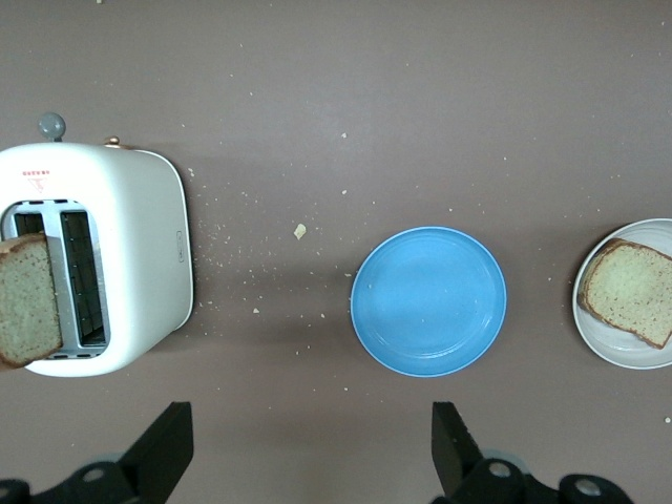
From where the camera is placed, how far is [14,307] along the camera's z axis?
33.0 cm

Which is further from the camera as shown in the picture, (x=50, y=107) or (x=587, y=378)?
(x=587, y=378)

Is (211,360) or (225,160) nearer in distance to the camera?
(225,160)

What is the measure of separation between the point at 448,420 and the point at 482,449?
527 millimetres

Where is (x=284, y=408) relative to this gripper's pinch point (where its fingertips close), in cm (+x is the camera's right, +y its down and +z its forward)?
(-6.7, 15.1, 40.3)

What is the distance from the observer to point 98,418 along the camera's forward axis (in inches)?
22.42

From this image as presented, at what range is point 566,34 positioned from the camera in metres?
0.486

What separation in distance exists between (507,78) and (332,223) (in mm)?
279

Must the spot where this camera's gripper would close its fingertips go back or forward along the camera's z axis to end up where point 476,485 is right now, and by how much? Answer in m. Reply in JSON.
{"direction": "back", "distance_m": 0.067}

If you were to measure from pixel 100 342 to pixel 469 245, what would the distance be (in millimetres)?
424

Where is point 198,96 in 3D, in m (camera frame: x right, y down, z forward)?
(-0.172, -0.197, 0.497)

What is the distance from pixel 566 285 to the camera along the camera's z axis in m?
0.538

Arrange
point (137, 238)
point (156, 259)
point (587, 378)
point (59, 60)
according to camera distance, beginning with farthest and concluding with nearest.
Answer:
1. point (587, 378)
2. point (59, 60)
3. point (156, 259)
4. point (137, 238)

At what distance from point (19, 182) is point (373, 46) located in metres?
0.395

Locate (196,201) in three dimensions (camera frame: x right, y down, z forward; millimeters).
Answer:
(-182, -71, 518)

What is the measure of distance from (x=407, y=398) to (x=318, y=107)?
15.91 inches

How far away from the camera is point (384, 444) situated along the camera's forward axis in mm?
576

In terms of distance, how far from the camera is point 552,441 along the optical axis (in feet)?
1.888

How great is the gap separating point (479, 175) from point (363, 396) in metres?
0.333

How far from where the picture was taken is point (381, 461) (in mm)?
581

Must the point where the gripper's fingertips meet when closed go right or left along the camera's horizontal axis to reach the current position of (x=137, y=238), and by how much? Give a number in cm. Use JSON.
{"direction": "left", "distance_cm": 18.3}

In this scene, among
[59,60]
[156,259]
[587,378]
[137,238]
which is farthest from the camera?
[587,378]

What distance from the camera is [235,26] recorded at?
0.483 metres

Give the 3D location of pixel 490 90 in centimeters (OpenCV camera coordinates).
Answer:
(18.6, -20.4, 49.6)

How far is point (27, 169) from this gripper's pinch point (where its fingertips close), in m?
0.350

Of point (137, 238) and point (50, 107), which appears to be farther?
point (50, 107)

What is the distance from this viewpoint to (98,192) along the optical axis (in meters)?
0.358
